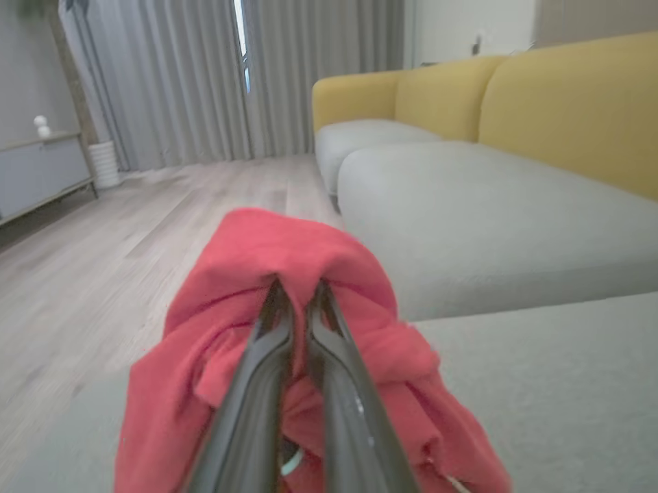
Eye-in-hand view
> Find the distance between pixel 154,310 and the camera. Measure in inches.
40.8 inches
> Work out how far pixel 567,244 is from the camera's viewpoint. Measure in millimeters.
552 millimeters
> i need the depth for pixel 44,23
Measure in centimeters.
240.2 centimeters
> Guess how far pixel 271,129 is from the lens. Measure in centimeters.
334.0 centimeters
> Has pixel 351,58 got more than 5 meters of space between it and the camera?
no
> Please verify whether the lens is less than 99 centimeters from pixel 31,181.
no
